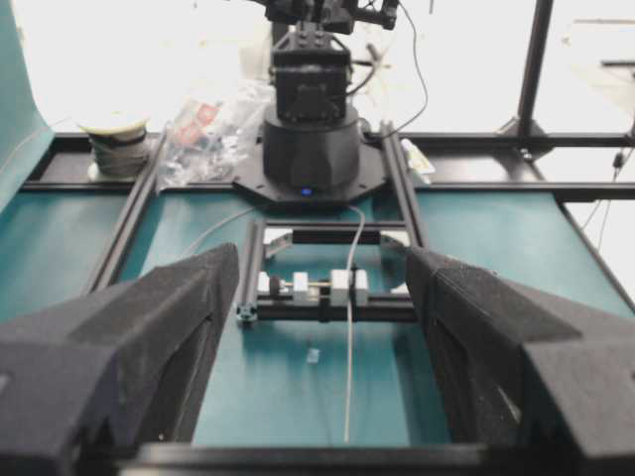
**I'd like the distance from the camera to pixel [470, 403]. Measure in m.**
0.128 m or so.

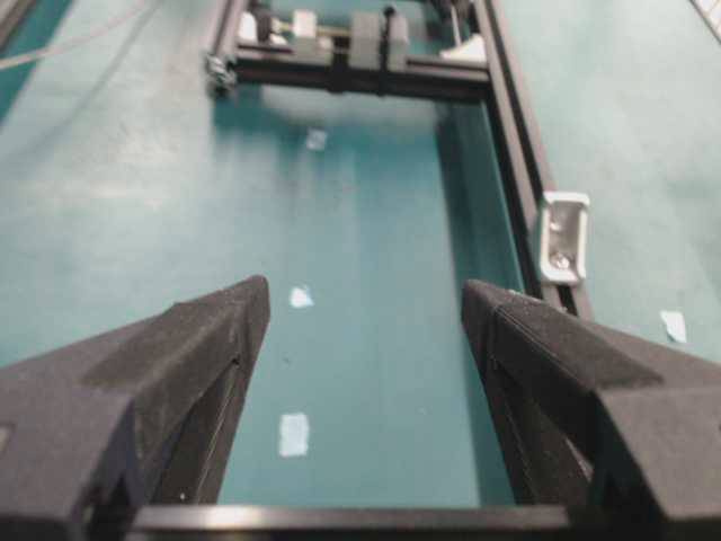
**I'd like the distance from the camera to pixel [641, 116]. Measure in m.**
0.477 m or so.

